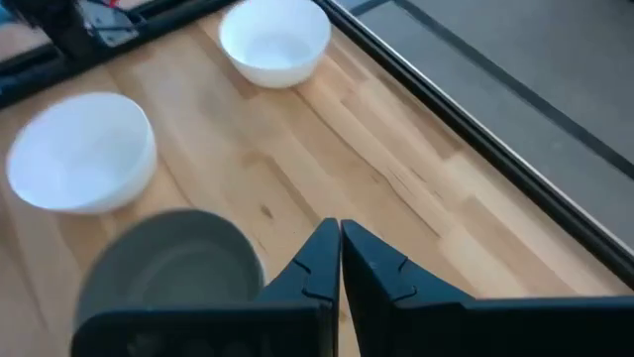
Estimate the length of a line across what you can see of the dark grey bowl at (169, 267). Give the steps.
True span ≈ 14.5 cm
Opposite edges: (86, 278), (252, 248)
Span in pixels = √((252 - 86)² + (278 - 248)²) = 169 px
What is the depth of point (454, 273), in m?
0.368
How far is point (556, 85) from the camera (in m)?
1.668
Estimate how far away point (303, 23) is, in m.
0.504
